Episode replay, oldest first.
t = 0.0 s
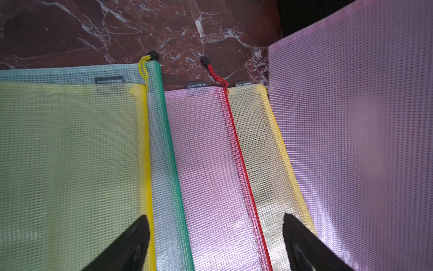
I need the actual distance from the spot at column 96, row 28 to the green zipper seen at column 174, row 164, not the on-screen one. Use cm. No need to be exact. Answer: ~22 cm
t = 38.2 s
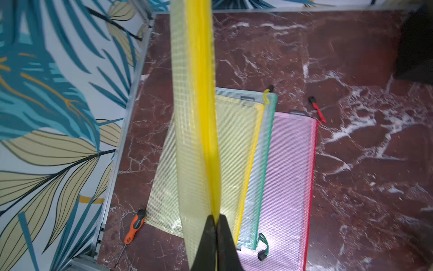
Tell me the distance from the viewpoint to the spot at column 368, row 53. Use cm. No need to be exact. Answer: ~36 cm
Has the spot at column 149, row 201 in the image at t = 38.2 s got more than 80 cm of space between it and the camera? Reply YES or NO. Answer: NO
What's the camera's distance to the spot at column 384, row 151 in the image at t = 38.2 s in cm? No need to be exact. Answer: ~32 cm
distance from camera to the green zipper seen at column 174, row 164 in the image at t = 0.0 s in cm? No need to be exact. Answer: ~21 cm
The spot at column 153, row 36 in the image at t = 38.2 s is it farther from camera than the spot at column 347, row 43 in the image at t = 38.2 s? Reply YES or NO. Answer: YES
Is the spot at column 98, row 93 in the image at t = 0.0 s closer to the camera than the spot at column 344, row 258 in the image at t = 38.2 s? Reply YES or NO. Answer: YES
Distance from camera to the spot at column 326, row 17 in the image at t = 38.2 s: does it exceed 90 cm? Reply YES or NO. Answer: NO
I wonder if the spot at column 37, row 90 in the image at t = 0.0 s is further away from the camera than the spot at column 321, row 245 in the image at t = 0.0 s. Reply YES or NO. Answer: YES
